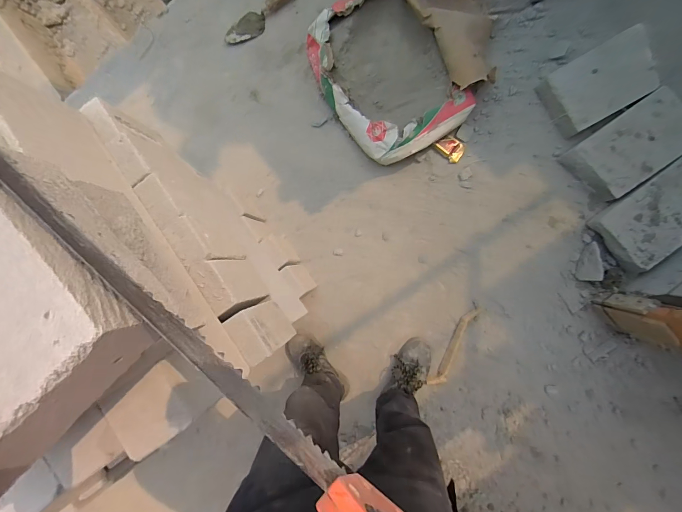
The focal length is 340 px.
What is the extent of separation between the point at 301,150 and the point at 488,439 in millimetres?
1230

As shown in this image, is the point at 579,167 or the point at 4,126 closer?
the point at 4,126

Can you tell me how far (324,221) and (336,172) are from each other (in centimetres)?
19.2

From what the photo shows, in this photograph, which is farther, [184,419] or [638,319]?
[638,319]

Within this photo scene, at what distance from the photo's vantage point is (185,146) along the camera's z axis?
4.281 ft

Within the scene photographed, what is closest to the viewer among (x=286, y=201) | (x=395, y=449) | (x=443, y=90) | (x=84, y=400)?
(x=84, y=400)

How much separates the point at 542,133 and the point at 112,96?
5.633ft

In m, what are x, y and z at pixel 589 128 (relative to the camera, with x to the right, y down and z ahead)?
(0.830, -0.428, 1.149)

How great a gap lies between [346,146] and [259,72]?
1.487 ft

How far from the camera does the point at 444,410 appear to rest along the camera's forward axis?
1.198 m

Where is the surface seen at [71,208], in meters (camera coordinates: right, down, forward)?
(-0.236, -0.042, 0.301)

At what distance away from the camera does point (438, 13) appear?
1.113 meters

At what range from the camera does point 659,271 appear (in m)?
1.117

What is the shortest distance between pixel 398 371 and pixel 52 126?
3.530 ft

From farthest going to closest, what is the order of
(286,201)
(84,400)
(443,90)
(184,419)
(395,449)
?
(286,201)
(443,90)
(395,449)
(184,419)
(84,400)

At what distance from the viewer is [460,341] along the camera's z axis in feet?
3.912

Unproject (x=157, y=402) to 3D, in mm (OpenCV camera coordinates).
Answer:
(-231, 185, 432)

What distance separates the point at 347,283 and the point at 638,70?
3.882 ft

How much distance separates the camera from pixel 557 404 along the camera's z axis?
45.05 inches

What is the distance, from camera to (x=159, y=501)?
54.86 inches

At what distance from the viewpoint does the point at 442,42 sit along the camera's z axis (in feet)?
3.534

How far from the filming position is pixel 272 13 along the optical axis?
130.9 cm

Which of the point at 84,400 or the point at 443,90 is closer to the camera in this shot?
the point at 84,400
